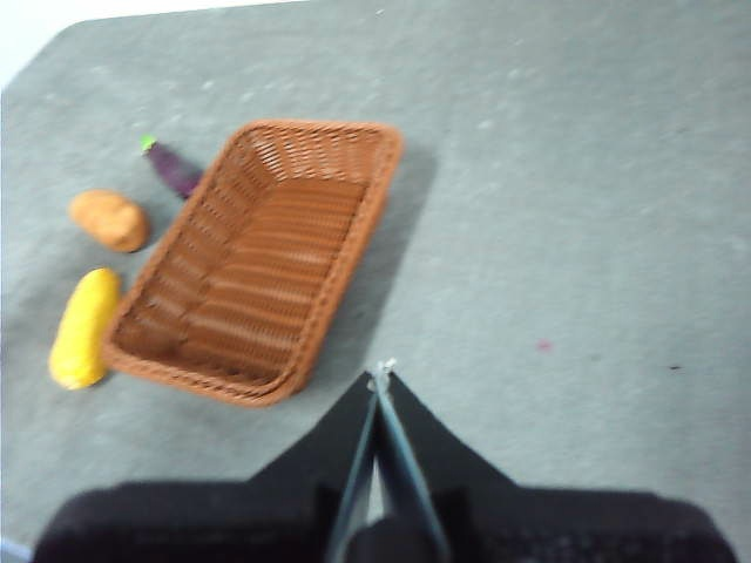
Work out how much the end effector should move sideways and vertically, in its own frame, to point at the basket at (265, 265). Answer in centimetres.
11.6 cm left, then 10.3 cm down
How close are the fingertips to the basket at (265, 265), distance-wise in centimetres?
40.6 cm
